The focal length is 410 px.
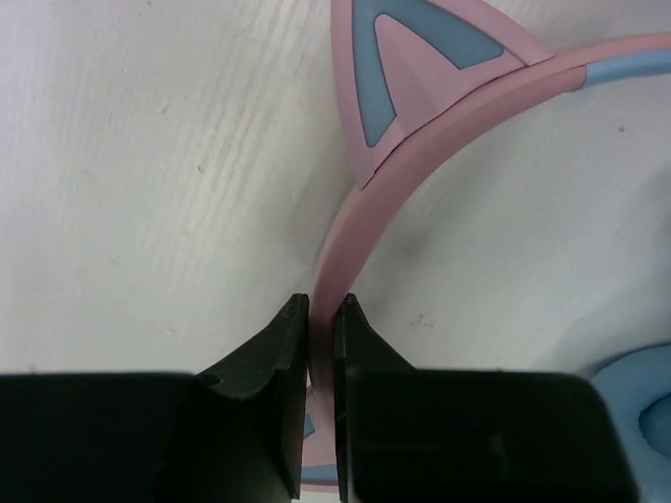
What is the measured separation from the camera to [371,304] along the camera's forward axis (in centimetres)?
17.4

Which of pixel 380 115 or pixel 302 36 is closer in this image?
pixel 380 115

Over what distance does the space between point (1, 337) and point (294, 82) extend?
0.18 m

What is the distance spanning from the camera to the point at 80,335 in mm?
188

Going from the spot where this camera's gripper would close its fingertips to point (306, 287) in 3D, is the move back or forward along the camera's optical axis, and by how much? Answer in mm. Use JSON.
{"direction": "forward", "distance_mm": 22}

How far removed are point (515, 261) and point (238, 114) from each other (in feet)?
0.39

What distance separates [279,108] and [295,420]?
0.10 meters

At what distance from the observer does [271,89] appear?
0.437 feet

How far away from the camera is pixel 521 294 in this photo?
6.68 inches

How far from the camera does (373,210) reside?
110 millimetres

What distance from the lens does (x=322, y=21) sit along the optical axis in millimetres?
123

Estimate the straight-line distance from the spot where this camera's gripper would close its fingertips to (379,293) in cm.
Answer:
3.2

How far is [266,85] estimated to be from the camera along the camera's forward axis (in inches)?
5.22

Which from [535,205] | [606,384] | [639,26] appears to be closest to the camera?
[639,26]

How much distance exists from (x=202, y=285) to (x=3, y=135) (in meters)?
0.09

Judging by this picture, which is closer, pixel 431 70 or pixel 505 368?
pixel 431 70

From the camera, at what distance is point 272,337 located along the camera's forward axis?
99mm

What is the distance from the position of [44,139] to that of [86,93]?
0.03 m

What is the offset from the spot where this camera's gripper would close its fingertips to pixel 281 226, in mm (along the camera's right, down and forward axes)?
(-16, -28, 8)

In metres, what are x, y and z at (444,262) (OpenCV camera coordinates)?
(0.042, 0.002, 0.163)

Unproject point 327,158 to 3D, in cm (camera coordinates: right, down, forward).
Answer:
(-0.4, -3.4, 14.4)

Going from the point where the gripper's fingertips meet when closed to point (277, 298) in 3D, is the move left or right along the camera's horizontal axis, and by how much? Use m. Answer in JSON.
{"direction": "left", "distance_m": 0.020}

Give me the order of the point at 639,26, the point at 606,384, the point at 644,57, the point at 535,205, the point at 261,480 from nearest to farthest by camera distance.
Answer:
the point at 261,480
the point at 644,57
the point at 639,26
the point at 535,205
the point at 606,384

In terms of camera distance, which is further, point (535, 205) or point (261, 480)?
point (535, 205)

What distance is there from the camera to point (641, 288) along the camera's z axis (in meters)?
0.17

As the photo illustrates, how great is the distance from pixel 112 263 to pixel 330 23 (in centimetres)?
12.6

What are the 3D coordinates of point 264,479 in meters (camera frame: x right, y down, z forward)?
(-0.013, 0.038, 0.069)
